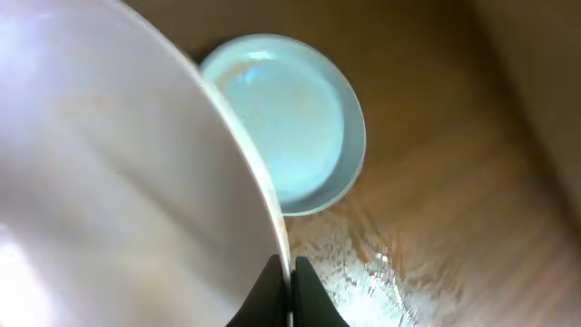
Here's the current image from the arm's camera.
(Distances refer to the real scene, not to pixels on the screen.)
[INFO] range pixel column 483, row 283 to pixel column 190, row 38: 46.4cm
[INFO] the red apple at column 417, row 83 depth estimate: Not in the image
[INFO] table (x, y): column 454, row 182
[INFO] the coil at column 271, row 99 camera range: No coil visible
